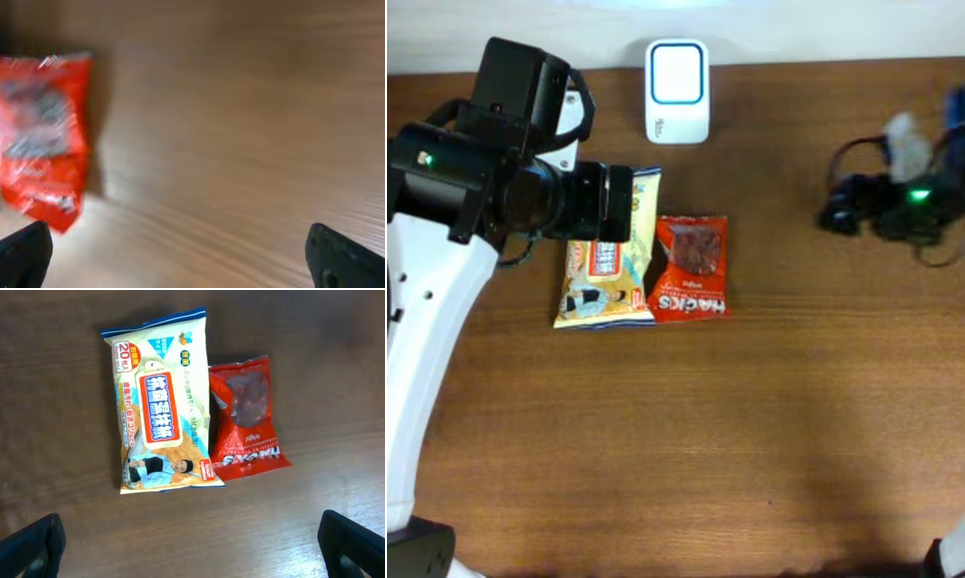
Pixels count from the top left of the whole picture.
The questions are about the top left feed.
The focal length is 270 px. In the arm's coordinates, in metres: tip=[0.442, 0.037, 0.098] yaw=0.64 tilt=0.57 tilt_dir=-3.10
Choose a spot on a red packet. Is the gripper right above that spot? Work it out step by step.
Red packet: at (40, 139)
Spot straight below the gripper: (249, 172)
Offset right in the image: about -0.187 m
Offset up in the image: about 0.015 m
Image right, in the arm's axes = (cos(yaw), sin(yaw)) = (cos(0.64), sin(0.64)) = (0.802, 0.597)
Image up, in the arm's axes = (-sin(yaw), cos(yaw)) = (-0.597, 0.802)
Move = offset right * image right + offset up * image up = -0.187 * (0.802, 0.597) + 0.015 * (-0.597, 0.802) = (-0.159, -0.100) m
Target = tip + move = (0.442, 0.037) + (-0.159, -0.100) = (0.283, -0.063) m
Length of the move = sqrt((-0.159)^2 + (-0.100)^2) = 0.188 m
Lined up (within 0.02 m)? 0.188 >= 0.02, so no
